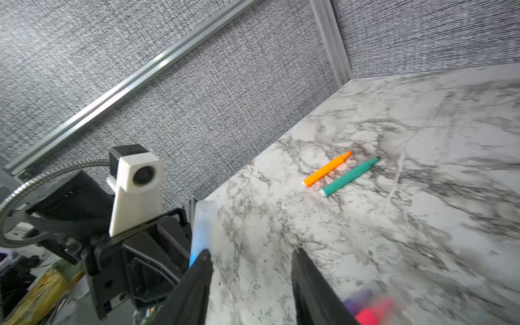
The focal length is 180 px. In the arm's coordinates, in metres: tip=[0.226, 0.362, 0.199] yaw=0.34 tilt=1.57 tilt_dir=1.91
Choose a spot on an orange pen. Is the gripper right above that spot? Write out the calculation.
Orange pen: pixel (338, 160)
Going straight down, the gripper lands: below the image
Error right in the image ~ 0.101 m
Error up in the image ~ 0.277 m
Image right, in the arm's axes = (cos(yaw), sin(yaw)) = (cos(0.34), sin(0.34)) = (0.943, 0.333)
Image up, in the arm's axes = (-sin(yaw), cos(yaw)) = (-0.333, 0.943)
Move = error right * image right + error up * image up = 0.101 * (0.943, 0.333) + 0.277 * (-0.333, 0.943) = (0.003, 0.295) m
Target = tip + move = (0.226, 0.362) + (0.003, 0.295) = (0.229, 0.657) m
Distance to move = sqrt(0.003**2 + 0.295**2) = 0.295 m
Lined up (within 0.02 m)? 0.295 >= 0.02, so no
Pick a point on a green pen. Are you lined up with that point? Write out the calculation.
Green pen: pixel (361, 168)
Going straight down, the gripper lands: below the image
Error right in the image ~ 0.123 m
Error up in the image ~ 0.228 m
Image right, in the arm's axes = (cos(yaw), sin(yaw)) = (cos(0.34), sin(0.34)) = (0.943, 0.333)
Image up, in the arm's axes = (-sin(yaw), cos(yaw)) = (-0.333, 0.943)
Move = error right * image right + error up * image up = 0.123 * (0.943, 0.333) + 0.228 * (-0.333, 0.943) = (0.040, 0.256) m
Target = tip + move = (0.226, 0.362) + (0.040, 0.256) = (0.266, 0.618) m
Distance to move = sqrt(0.040**2 + 0.256**2) = 0.259 m
Lined up (within 0.02 m)? 0.259 >= 0.02, so no
